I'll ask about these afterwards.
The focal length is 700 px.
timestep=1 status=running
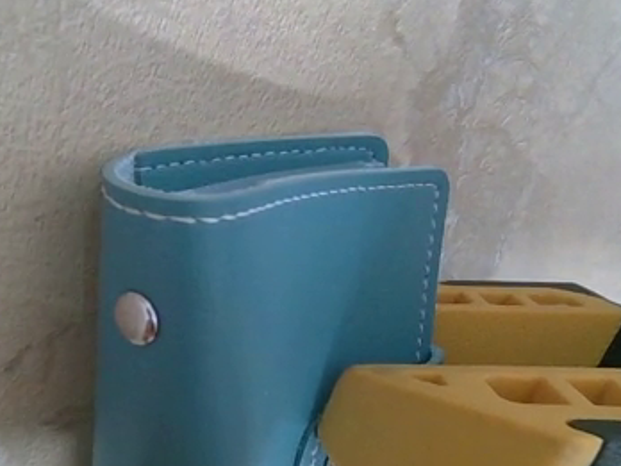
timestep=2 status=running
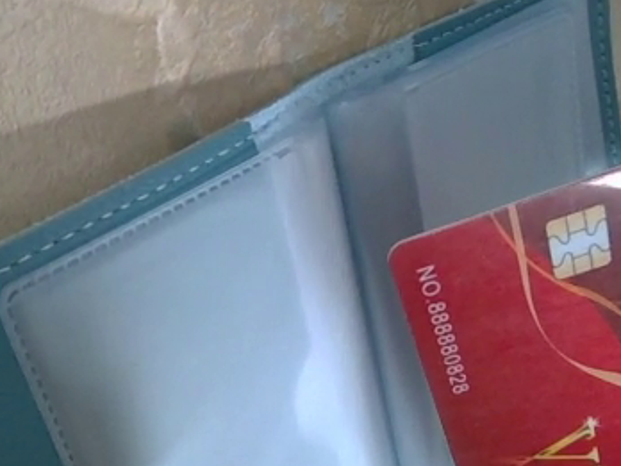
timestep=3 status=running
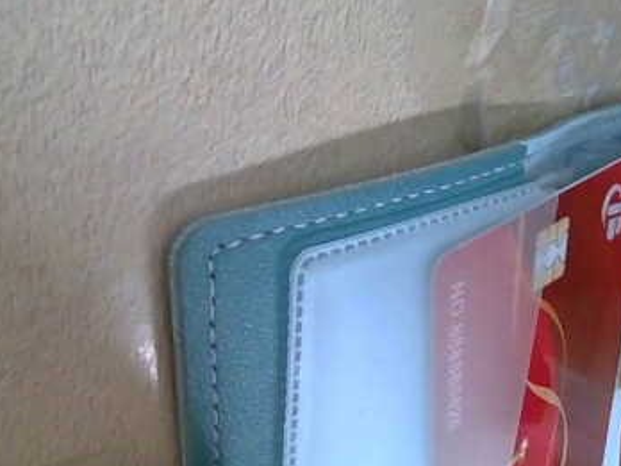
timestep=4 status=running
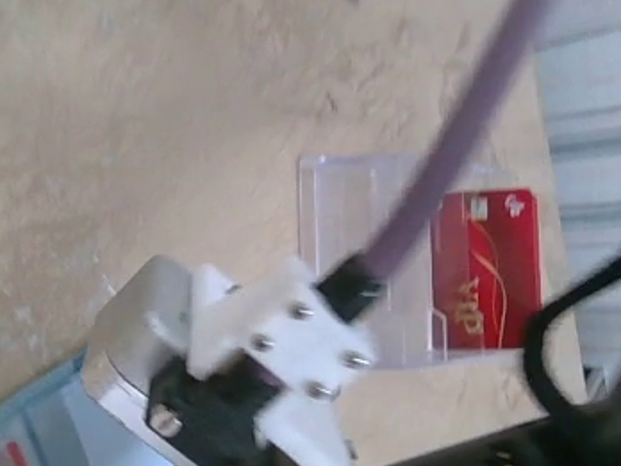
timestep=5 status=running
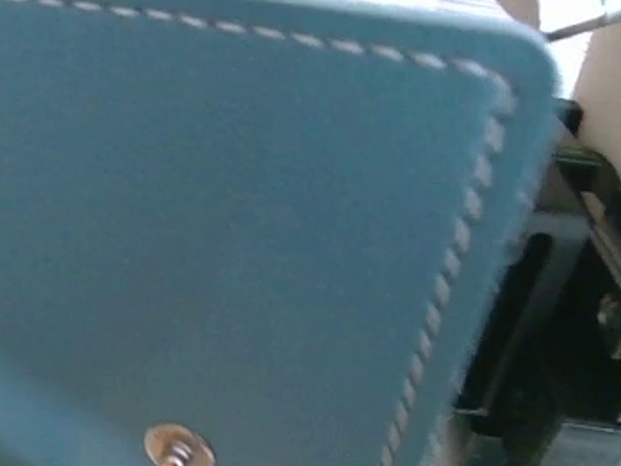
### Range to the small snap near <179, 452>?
3.0 inches

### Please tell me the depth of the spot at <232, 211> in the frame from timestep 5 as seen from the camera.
2.4 inches

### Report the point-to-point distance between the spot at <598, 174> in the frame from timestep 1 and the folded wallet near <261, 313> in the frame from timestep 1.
8.1 inches

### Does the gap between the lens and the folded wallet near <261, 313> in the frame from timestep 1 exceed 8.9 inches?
nope

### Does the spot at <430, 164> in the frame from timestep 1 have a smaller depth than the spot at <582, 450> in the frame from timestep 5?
nope

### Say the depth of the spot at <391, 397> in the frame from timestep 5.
2.8 inches

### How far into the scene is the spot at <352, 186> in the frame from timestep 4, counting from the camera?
15.6 inches

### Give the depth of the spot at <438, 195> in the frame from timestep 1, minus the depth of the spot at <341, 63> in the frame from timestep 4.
-10.7 inches

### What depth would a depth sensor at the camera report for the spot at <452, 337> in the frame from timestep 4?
15.2 inches

